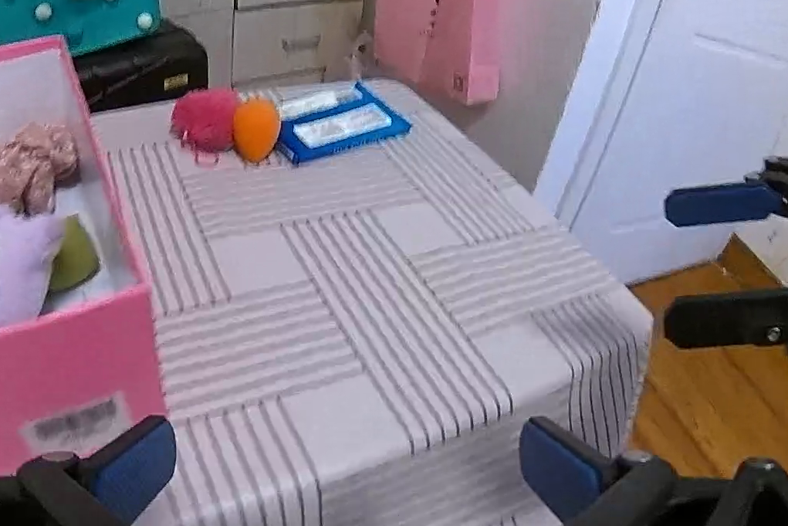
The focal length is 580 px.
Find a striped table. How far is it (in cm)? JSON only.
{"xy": [377, 307], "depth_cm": 37.2}
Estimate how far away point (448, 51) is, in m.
1.014
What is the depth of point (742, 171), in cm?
130.9
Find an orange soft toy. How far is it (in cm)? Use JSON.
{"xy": [255, 129], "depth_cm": 45.5}
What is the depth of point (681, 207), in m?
0.218
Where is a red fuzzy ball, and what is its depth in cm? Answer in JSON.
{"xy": [205, 118], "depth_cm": 45.7}
